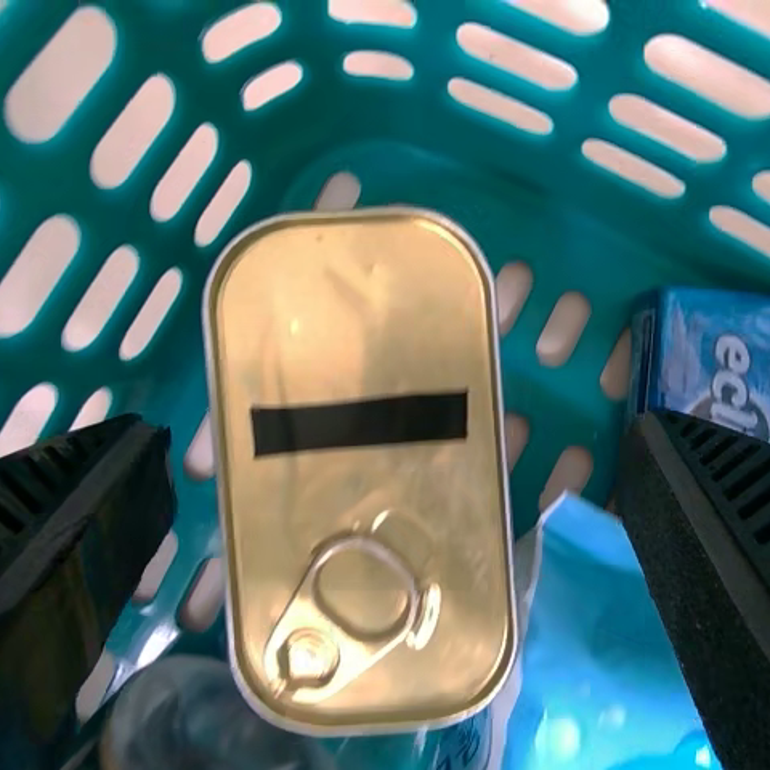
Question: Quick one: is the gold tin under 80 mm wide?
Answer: Yep.

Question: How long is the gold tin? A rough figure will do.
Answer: 102 mm.

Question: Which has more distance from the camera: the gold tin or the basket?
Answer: The basket.

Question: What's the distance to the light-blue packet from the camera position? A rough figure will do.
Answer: 124 mm.

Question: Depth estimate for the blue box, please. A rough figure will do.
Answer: 153 mm.

